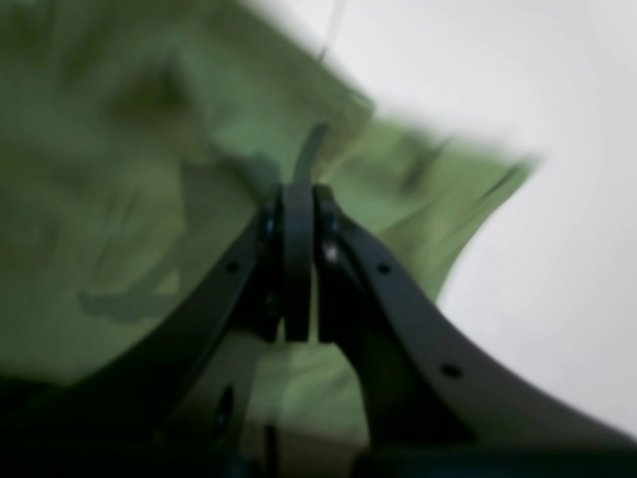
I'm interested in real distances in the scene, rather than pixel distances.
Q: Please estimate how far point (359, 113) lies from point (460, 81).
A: It comes to 57 millimetres.
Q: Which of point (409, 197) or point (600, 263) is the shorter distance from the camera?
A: point (409, 197)
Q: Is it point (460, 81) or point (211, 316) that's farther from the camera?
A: I think point (460, 81).
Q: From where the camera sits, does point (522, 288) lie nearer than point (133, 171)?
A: no
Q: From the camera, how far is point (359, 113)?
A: It's about 194 millimetres away.
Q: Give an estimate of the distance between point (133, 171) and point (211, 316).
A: Straight line: 149 millimetres.
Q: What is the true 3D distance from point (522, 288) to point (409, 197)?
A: Looks like 113 millimetres.
